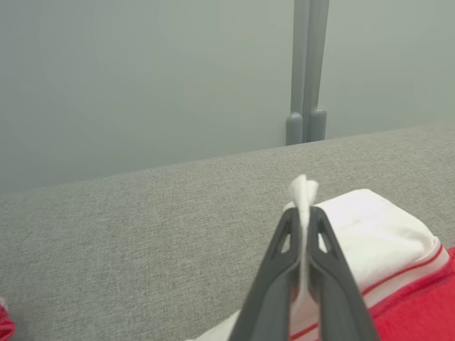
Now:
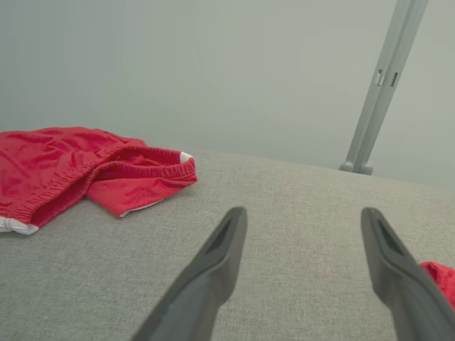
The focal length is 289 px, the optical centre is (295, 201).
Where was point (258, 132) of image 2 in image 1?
[158, 110]
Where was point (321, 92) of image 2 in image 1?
[227, 24]
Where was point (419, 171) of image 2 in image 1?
[381, 99]
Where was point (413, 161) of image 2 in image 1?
[372, 89]
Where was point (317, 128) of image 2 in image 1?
[240, 80]
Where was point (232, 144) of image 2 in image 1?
[128, 138]
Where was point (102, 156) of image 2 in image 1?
out of view
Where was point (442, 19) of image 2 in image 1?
out of view
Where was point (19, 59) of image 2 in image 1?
out of view
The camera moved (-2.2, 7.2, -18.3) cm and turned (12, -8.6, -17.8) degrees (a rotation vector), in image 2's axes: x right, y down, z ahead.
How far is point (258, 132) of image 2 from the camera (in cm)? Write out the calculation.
Match in image 1: (158, 110)
Lens distortion: small
With the camera's turn undone = (158, 110) rotated by (-12, 8.6, 17.8) degrees = (234, 148)
Disparity in x = 234 − 258 = -24 px
Pixels from centre = 234 − 295 = -61 px
Depth = (focal length × move right − pixels from centre × move ahead) / disparity = (289 × (-2.2) − (-61) × (-18.3)) / (-24) = (-635.8 − 1116.3) / (-24) = -1752.1 / (-24) = 73.0 cm
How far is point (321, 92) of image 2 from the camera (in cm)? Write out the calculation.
Match in image 1: (227, 24)
Lens distortion: small
With the camera's turn undone = (227, 24) rotated by (-12, 8.6, 17.8) degrees = (317, 95)
Disparity in x = 317 − 321 = -4 px, too small to triangulate
Depth ≈ 68.7 cm
